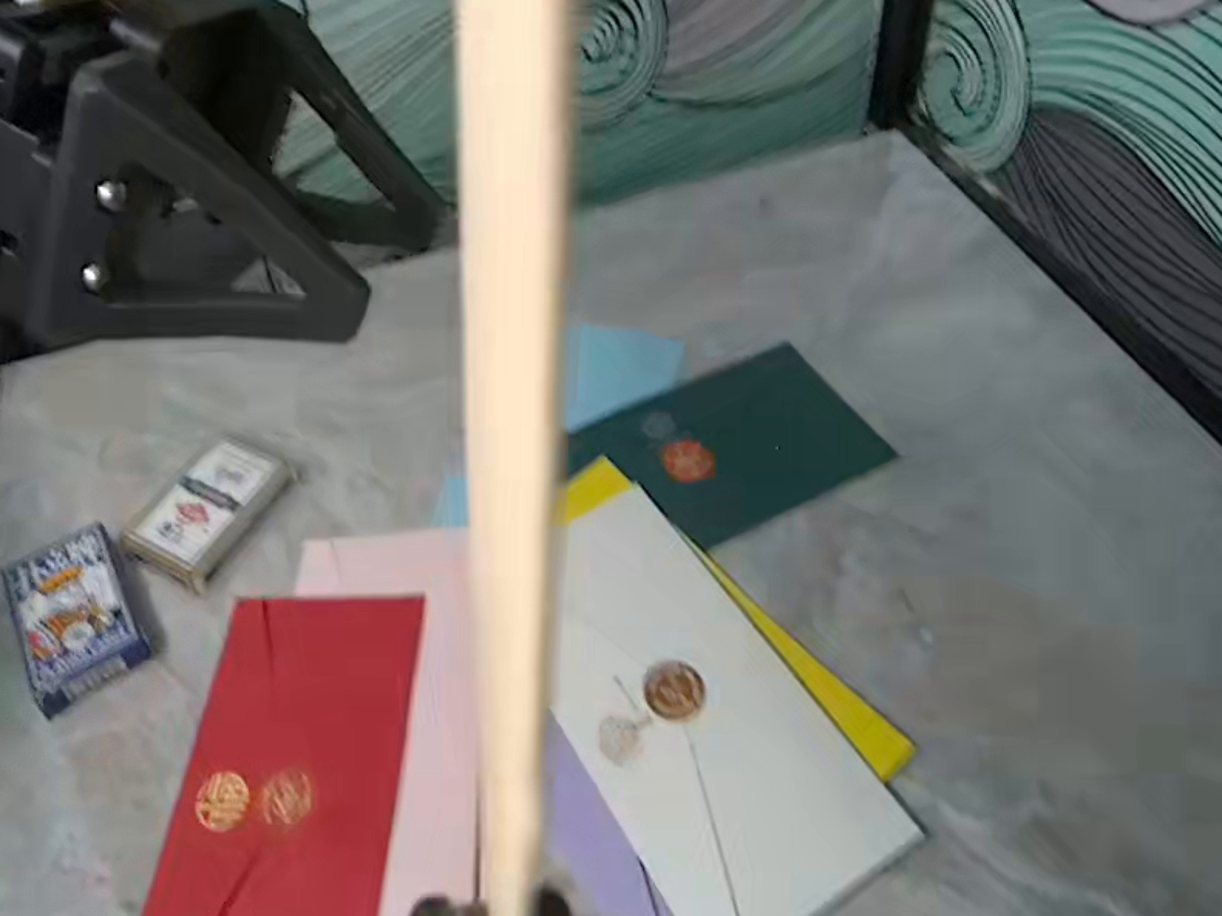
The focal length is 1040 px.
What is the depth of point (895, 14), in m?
0.812
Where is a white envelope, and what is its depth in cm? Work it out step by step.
Pixel: (748, 800)
Edges: (599, 789), (777, 658)
Span in the image = sqrt((777 - 599)^2 + (789 - 658)^2) = 221 px
Actual span: about 10.4 cm
Depth = focal length * actual span / span in the image = 1040 * 10.4 / 221 = 48.9 cm
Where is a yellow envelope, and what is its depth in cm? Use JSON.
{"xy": [594, 485], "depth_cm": 59.1}
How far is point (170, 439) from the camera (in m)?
0.663
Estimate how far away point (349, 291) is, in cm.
25.4
